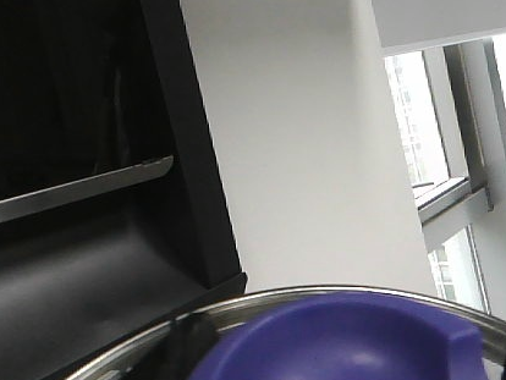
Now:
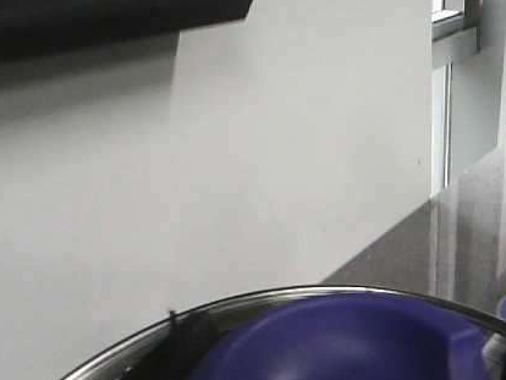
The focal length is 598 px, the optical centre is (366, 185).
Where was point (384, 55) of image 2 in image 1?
[380, 267]
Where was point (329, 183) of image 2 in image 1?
out of view
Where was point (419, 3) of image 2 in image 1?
[404, 213]
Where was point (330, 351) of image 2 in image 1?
moved
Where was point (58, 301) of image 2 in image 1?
out of view
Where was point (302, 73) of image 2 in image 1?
hidden
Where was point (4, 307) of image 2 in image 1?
out of view
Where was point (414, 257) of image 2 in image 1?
out of view
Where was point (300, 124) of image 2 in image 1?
hidden
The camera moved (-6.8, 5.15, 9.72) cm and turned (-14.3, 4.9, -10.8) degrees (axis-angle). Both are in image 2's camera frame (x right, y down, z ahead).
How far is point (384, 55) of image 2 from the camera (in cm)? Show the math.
Same point in image 1: (380, 267)
Lens distortion: small
With the camera's turn undone = (380, 267) rotated by (14.3, -4.9, 10.8) degrees = (327, 114)
Disparity in y = 114 − 55 = 59 px
Pixels from centre = 114 − 185 = -71 px
Depth = (focal length × move down − pixels from centre × move ahead) ÷ disparity = (598 × 5.15 − (-71) × 9.72) ÷ 59 = (3079.7 − (-690.12)) ÷ 59 = 3769.82 ÷ 59 = 63.9 cm
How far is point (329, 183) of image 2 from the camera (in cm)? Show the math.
Same point in image 1: out of view, so can't triangulate
Depth ≈ 61.5 cm
